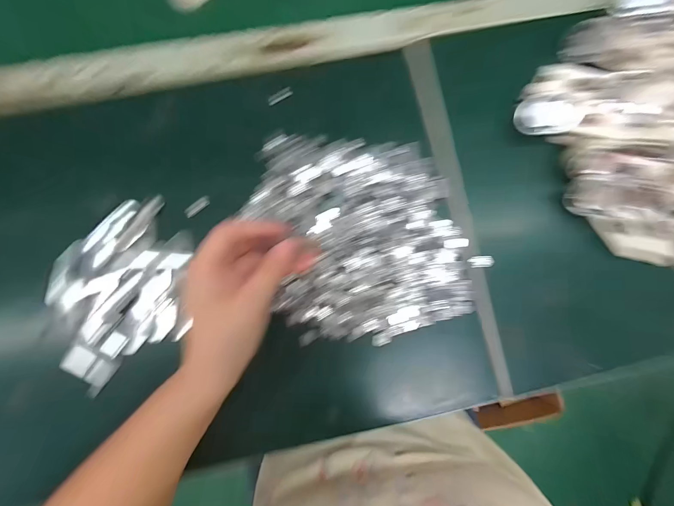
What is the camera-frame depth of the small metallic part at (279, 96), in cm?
32.1
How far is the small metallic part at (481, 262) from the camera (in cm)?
30.2
